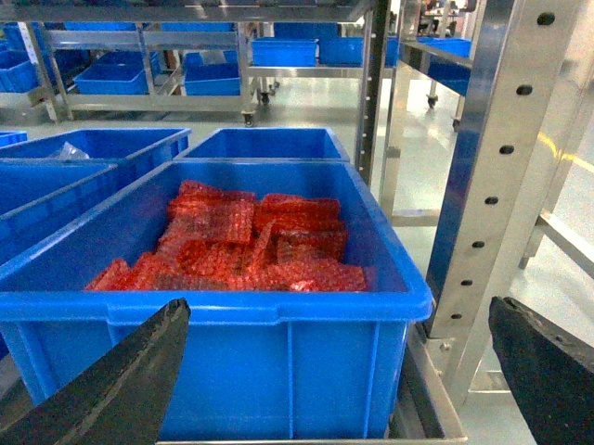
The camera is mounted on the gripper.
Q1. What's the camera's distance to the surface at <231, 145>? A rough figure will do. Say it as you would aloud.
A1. one hundred fifteen centimetres

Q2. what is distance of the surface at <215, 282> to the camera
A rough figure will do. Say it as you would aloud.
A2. forty-four centimetres

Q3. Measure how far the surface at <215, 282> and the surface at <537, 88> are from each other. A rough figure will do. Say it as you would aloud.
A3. thirty-seven centimetres

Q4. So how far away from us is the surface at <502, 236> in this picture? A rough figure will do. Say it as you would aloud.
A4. thirty-six centimetres

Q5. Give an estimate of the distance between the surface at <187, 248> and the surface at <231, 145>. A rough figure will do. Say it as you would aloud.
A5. seventy-one centimetres

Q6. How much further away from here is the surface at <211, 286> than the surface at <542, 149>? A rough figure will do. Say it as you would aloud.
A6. ten centimetres

